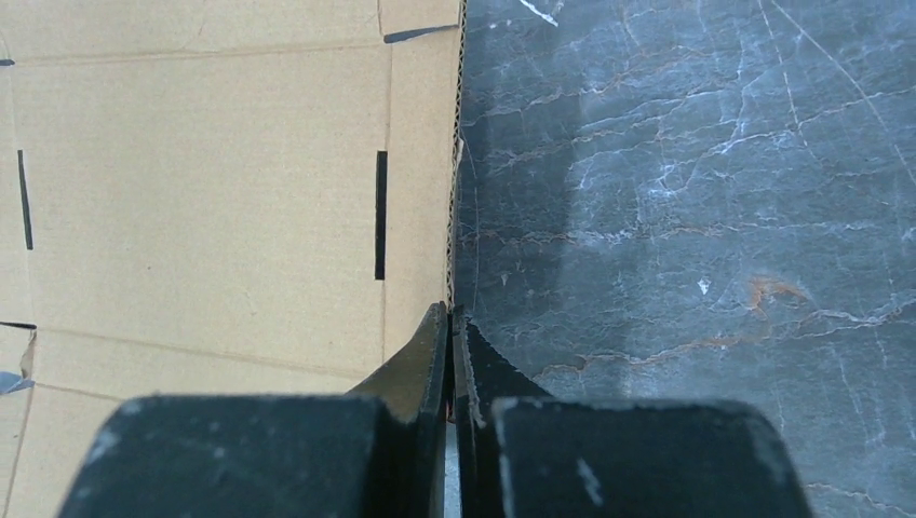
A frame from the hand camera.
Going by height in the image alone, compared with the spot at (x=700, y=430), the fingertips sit higher.
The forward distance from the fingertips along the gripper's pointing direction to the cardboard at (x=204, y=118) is 0.10 m.
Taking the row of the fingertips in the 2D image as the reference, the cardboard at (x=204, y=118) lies above it.
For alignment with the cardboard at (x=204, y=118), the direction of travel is left.
